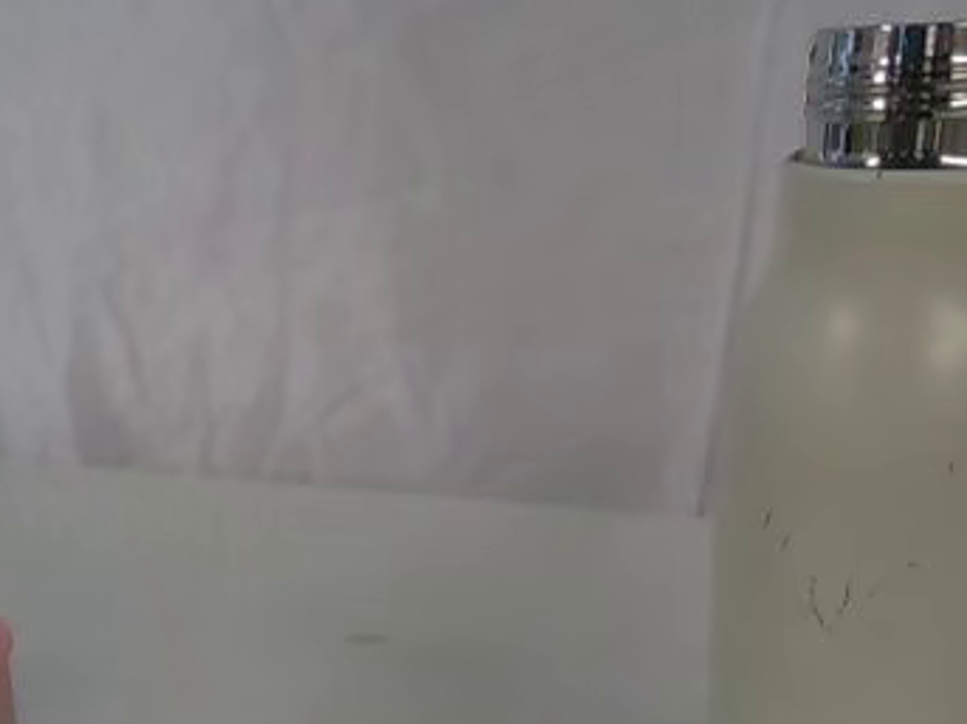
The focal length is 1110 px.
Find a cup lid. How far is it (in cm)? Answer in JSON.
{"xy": [934, 97], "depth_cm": 18.6}
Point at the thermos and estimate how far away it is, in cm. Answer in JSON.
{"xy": [900, 573], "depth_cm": 19.8}
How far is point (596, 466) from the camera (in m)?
0.645
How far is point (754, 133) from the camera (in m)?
0.557
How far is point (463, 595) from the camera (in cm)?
49.8
